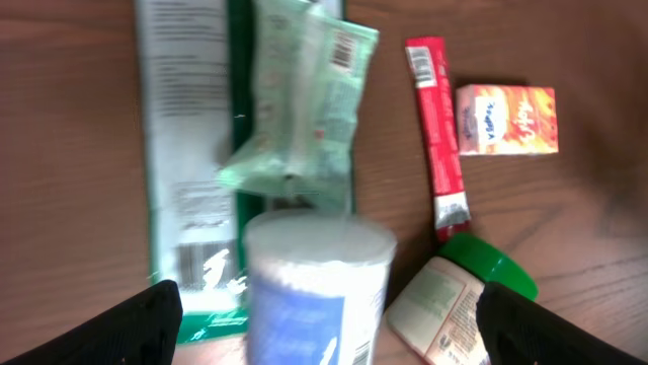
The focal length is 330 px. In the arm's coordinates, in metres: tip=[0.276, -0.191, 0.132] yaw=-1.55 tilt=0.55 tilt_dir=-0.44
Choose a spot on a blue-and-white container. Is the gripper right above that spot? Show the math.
Blue-and-white container: at (320, 254)
Where the gripper would land: (292, 260)
Error right in the image ≈ 0.013 m
Error up in the image ≈ 0.002 m
Image right, in the arm's axes = (cos(yaw), sin(yaw)) = (cos(-1.55), sin(-1.55)) = (0.021, -1.000)
Image up, in the arm's axes = (-sin(yaw), cos(yaw)) = (1.000, 0.021)
Move = error right × image right + error up × image up = 0.013 × (0.021, -1.000) + 0.002 × (1.000, 0.021) = (0.002, -0.013) m
New position = tip + move = (0.276, -0.191) + (0.002, -0.013) = (0.278, -0.204) m
Distance to move = √(0.002² + (-0.013)²) = 0.013 m
Lined up (within 0.02 m)? 0.013 < 0.02, so yes
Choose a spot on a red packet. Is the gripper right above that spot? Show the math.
Red packet: at (426, 49)
Where the gripper would land: (292, 260)
Error right in the image ≈ 0.115 m
Error up in the image ≈ 0.142 m
Image right, in the arm's axes = (cos(yaw), sin(yaw)) = (cos(-1.55), sin(-1.55)) = (0.021, -1.000)
Image up, in the arm's axes = (-sin(yaw), cos(yaw)) = (1.000, 0.021)
Move = error right × image right + error up × image up = 0.115 × (0.021, -1.000) + 0.142 × (1.000, 0.021) = (0.144, -0.112) m
New position = tip + move = (0.276, -0.191) + (0.144, -0.112) = (0.420, -0.303) m
Distance to move = √(0.144² + (-0.112)²) = 0.182 m
Lined up (within 0.02 m)? 0.182 ≥ 0.02, so no
